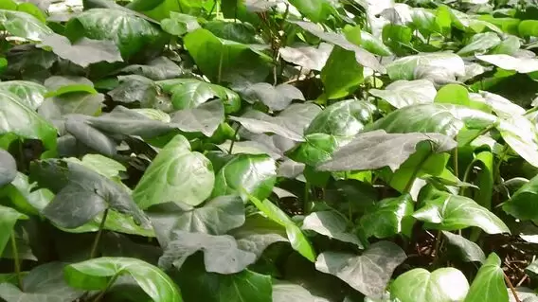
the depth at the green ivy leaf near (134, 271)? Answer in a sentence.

Looking through the camera, the green ivy leaf near (134, 271) is about 0.855 m away.

